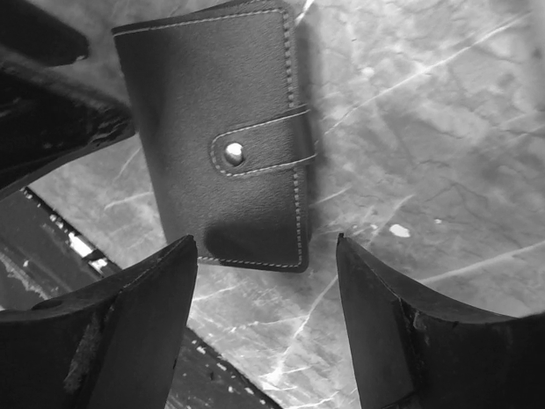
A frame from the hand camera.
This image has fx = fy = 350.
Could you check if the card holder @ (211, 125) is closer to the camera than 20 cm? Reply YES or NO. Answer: YES
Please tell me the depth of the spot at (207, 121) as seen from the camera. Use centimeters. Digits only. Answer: 13.7
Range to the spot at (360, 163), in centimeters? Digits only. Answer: 14.0
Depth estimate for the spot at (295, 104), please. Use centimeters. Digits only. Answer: 12.5
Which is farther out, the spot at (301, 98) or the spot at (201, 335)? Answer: spot at (201, 335)
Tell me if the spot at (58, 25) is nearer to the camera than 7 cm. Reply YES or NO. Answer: NO
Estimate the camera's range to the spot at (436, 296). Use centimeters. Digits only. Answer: 8.3
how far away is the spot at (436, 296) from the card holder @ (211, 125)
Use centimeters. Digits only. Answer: 9.9
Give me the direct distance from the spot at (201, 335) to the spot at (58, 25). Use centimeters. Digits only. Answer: 17.7
